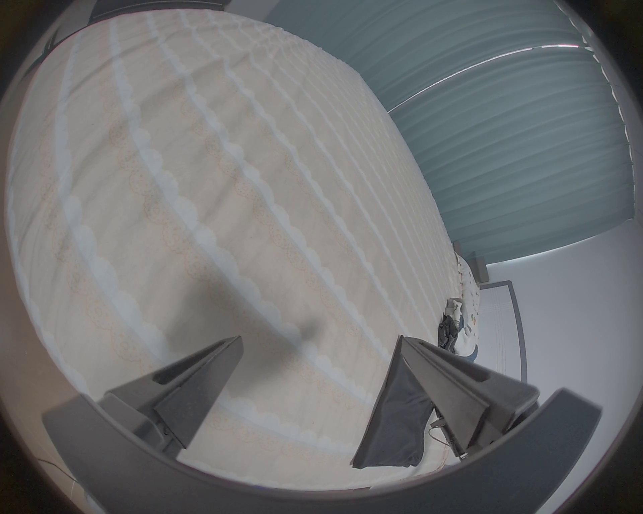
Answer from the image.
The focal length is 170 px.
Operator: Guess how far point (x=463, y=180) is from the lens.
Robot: The z-distance from the camera to point (x=463, y=180) is 110.5 cm.
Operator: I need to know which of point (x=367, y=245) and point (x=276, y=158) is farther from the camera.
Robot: Between point (x=276, y=158) and point (x=367, y=245), the one that lies farther from the camera is point (x=367, y=245).
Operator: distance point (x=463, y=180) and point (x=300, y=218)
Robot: The vector from point (x=463, y=180) to point (x=300, y=218) has a length of 162.0 cm.
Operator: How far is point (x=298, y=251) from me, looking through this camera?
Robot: Relative to the camera, point (x=298, y=251) sits at a depth of 18.0 cm.
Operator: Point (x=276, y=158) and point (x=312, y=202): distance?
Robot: The distance separating point (x=276, y=158) and point (x=312, y=202) is roughly 6.9 cm.
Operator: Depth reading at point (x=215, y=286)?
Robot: Point (x=215, y=286) has a depth from the camera of 11.9 cm.
